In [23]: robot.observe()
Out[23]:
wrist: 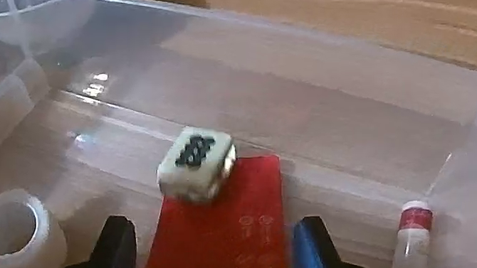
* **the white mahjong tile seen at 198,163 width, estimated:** 3.1cm
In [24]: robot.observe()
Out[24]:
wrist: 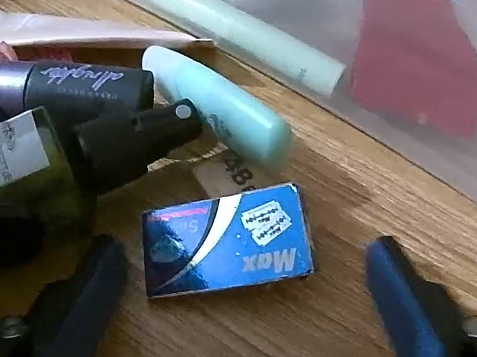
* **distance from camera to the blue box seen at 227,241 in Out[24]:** 11.5cm
